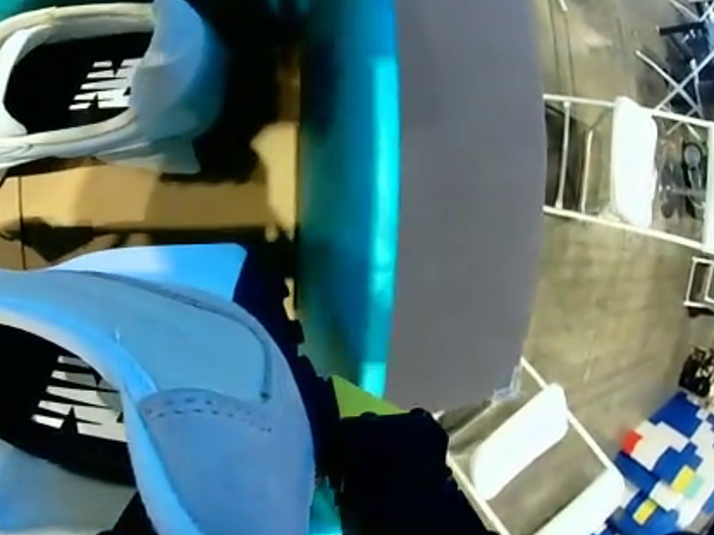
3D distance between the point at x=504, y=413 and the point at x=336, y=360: 164.2 cm.
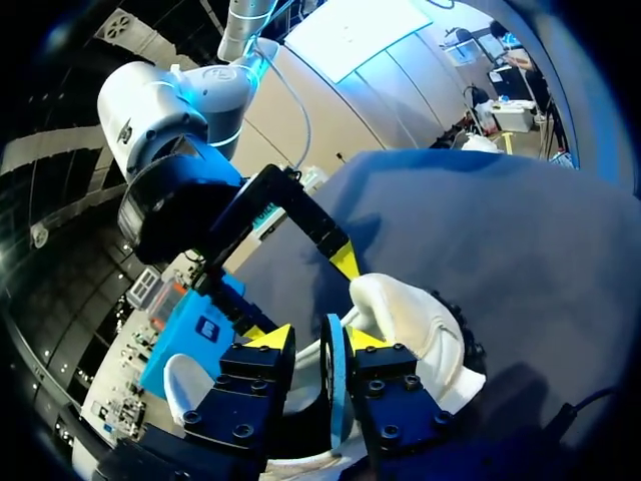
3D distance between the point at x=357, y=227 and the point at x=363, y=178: 23.5 cm.
